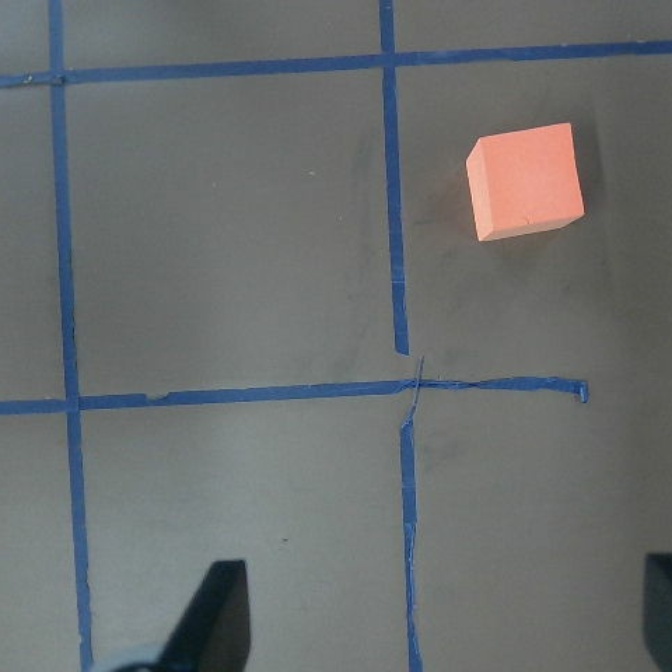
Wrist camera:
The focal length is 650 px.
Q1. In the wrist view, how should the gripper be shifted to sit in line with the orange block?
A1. 68 millimeters to the right and 137 millimeters up.

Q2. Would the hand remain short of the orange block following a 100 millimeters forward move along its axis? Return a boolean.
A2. True

